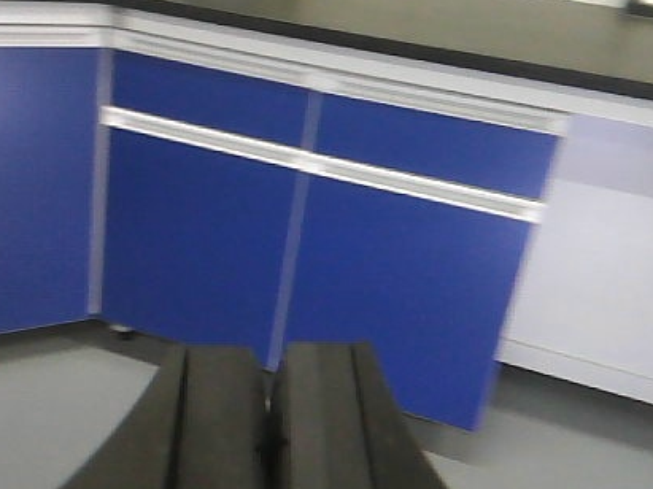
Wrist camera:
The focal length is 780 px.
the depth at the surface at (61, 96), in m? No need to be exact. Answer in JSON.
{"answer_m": 1.4}

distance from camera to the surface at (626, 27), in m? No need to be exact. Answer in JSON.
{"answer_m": 1.5}

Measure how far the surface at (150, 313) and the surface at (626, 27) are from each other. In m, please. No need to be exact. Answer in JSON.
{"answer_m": 1.1}

